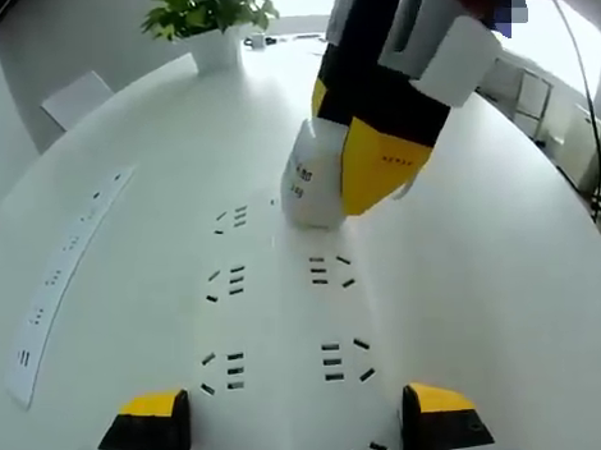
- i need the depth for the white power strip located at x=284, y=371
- About 9.1 cm
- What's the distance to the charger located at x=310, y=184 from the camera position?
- About 12.7 cm
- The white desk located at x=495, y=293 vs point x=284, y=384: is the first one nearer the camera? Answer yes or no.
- No
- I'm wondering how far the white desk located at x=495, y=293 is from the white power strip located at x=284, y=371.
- About 14.7 cm
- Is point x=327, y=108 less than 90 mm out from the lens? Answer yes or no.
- No
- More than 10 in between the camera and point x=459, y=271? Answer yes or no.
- No
